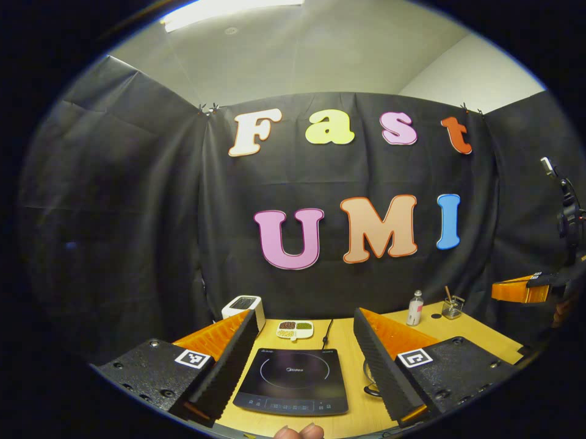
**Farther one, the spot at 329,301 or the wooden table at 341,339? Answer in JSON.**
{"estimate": "spot at 329,301"}

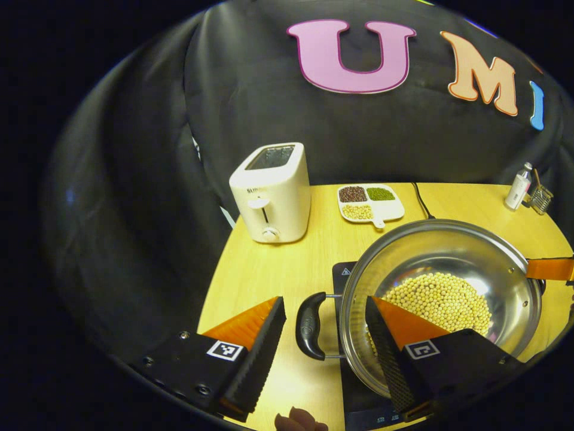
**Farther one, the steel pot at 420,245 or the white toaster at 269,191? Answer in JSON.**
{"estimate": "white toaster"}

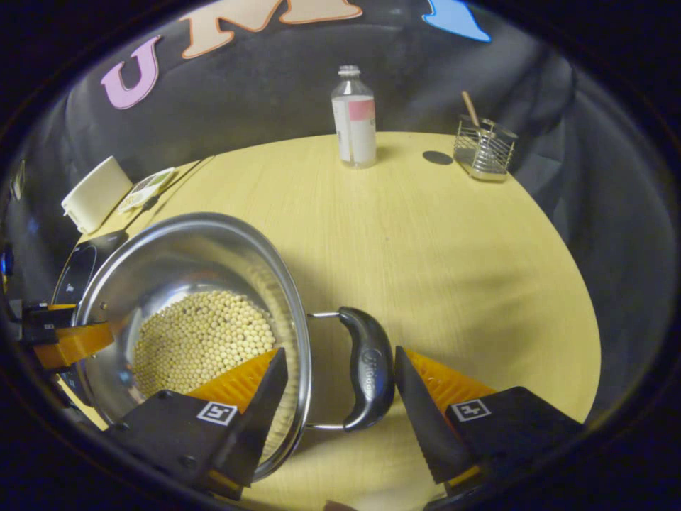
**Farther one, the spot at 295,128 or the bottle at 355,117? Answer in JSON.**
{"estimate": "spot at 295,128"}

